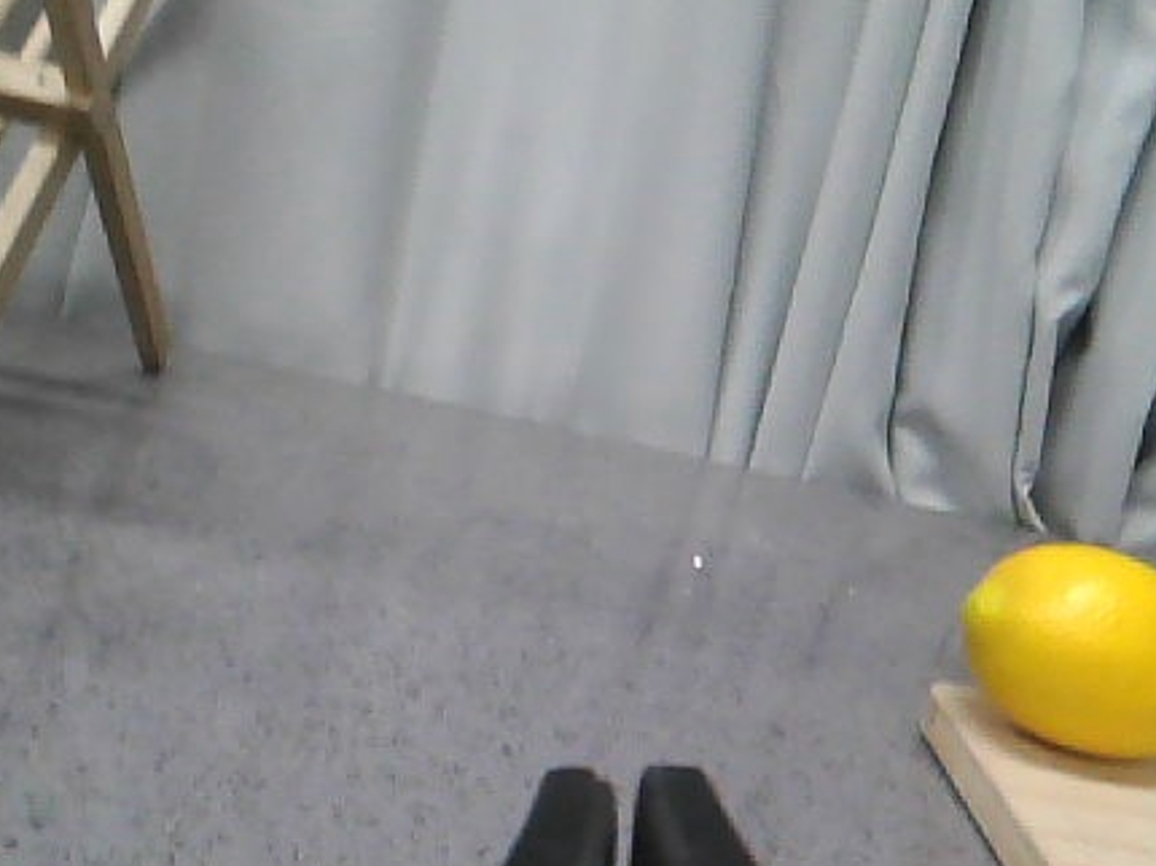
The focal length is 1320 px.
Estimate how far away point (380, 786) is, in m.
0.345
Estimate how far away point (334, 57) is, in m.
0.719
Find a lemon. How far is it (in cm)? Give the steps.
Pixel: (1100, 657)
Edges: (1061, 743), (1131, 556)
Size in the image = sqrt((1131 - 1061)**2 + (743 - 556)**2) = 200 px
Real size ~ 6.1 cm
Distance = focal length * real size / size in the image = 1320 * 6.1 / 200 = 40.3 cm
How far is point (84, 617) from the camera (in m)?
0.401
